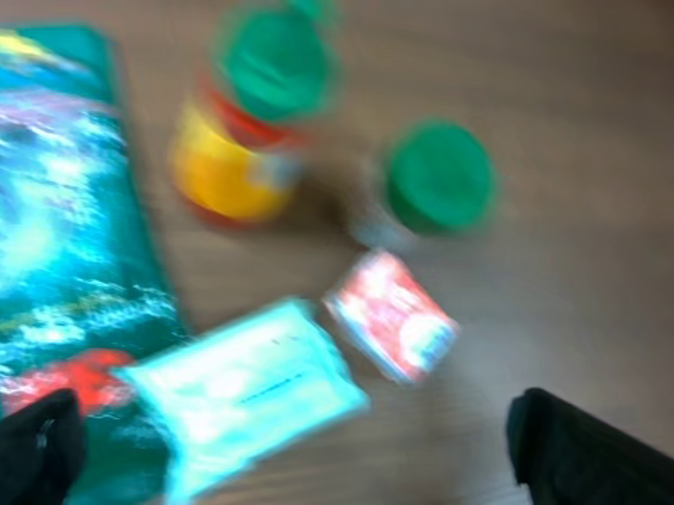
[request] A speaker who always confuses left and right asks for 'the right one' of the pale tissue pack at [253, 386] and the packet at [396, 324] in this picture. Which do they actually want, the pale tissue pack or the packet at [396, 324]?
a. the pale tissue pack b. the packet
[reply] a
[request] When the pale tissue pack is spotted before the packet at [396, 324] during a straight side-to-side glance across the photo, toward which side, left or right, is the glance moving?
a. left b. right
[reply] b
[request] First claim: the pale tissue pack is closer to the camera than the bottle at [266, 86]. Second claim: the bottle at [266, 86] is closer to the camera than the pale tissue pack. Which should be accepted, the first claim or the second claim?
a. the second claim b. the first claim
[reply] a
